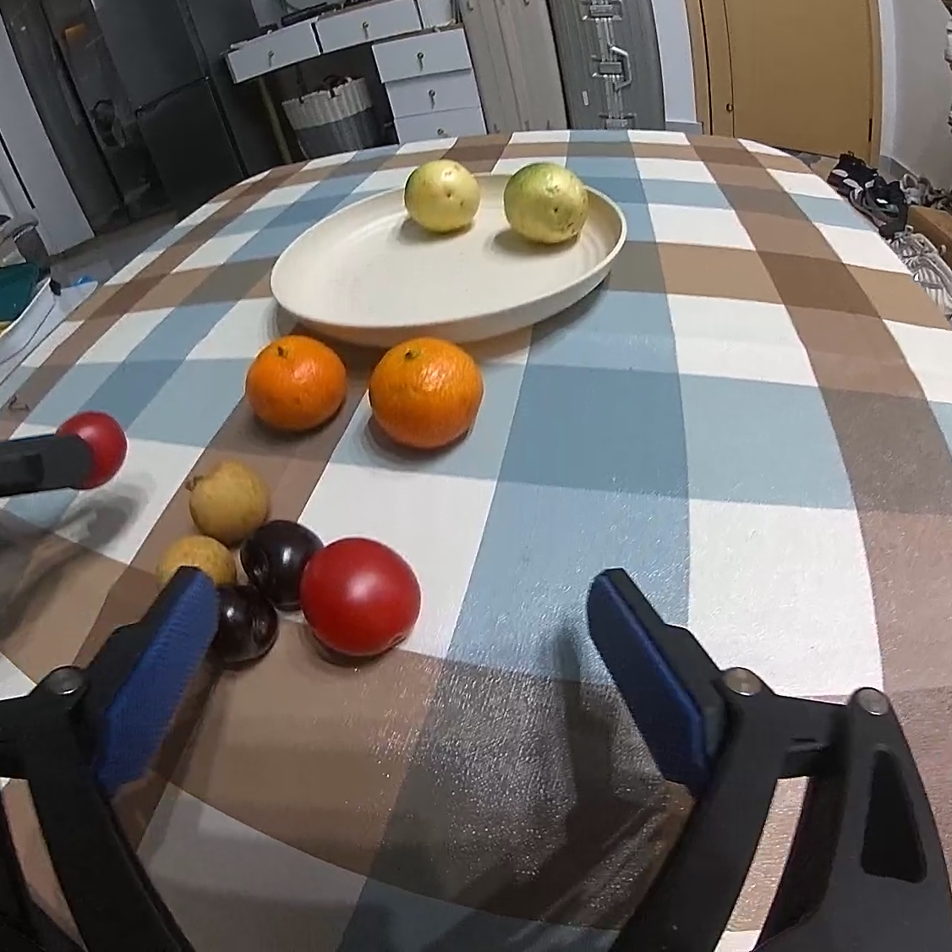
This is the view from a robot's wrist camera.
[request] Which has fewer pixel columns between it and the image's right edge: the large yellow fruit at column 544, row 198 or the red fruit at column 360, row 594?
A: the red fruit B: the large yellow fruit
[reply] B
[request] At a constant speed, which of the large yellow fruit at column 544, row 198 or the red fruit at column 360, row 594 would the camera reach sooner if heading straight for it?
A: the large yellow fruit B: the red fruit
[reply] B
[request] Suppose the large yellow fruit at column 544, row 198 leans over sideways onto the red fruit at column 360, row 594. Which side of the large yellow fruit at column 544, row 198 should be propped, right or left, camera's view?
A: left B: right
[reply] A
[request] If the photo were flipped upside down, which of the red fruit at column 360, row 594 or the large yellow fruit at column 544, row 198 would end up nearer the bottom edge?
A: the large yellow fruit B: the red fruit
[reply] A
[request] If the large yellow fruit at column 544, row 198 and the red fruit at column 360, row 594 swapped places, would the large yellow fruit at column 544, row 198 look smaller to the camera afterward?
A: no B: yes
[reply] A
